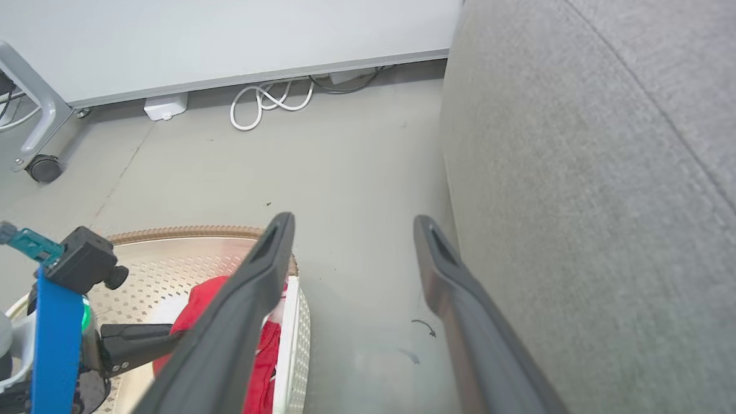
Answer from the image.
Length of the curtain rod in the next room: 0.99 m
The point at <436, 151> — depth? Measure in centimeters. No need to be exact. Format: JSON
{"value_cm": 57}
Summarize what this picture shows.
A gripper's two grey fingers point over a grey floor, with a cream basket holding red fabric on the left, a large grey fabric-covered object on the right, and a white panel and cables at the back.
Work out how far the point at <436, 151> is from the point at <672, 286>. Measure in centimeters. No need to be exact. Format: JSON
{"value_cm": 49}
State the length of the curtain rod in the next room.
0.99 m
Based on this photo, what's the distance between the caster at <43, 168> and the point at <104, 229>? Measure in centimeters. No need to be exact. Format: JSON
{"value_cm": 26}
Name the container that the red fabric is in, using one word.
Basket
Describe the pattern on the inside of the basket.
The inside of the cream basket is dotted with many small holes.
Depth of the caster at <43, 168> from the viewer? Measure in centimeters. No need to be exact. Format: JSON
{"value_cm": 61}
